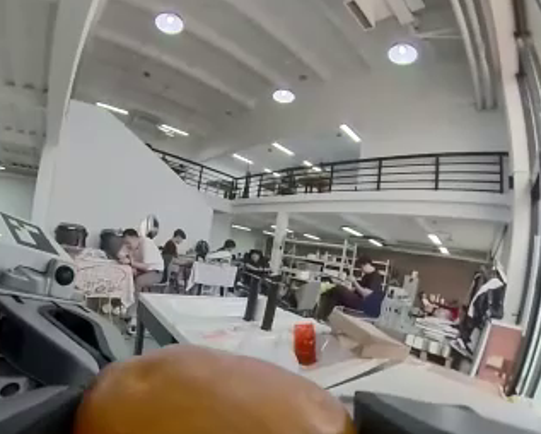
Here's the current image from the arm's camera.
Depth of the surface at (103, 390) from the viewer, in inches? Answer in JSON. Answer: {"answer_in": 2.3}
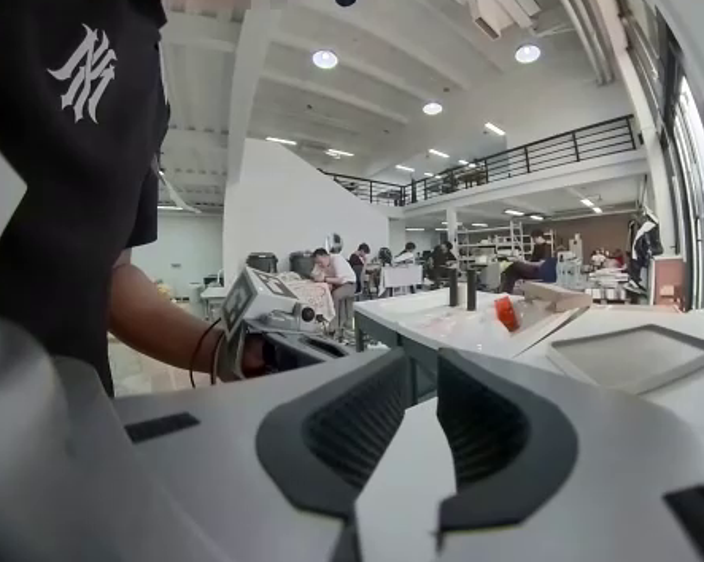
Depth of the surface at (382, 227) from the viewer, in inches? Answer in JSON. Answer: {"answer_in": 239.6}
